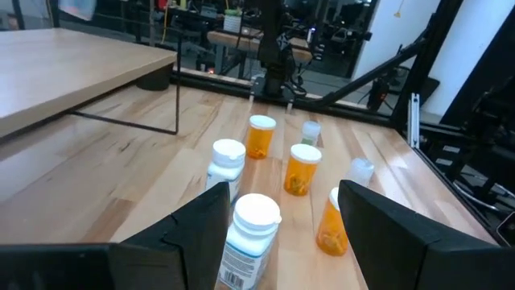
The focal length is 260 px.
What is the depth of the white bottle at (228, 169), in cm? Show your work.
Actual span ~ 3.8 cm
Edges: (209, 165), (240, 172)
Span in the image = sqrt((240 - 209)**2 + (172 - 165)**2) = 32 px
Depth = focal length * actual span / span in the image = 260 * 3.8 / 32 = 30.9 cm
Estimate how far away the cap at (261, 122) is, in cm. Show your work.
Actual span ~ 4.3 cm
Edges: (250, 122), (275, 122)
Span in the image = 275 - 250 = 25 px
Depth = focal length * actual span / span in the image = 260 * 4.3 / 25 = 44.7 cm
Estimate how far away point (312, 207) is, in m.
0.37
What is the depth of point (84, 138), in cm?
42.1
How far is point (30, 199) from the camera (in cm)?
29.2
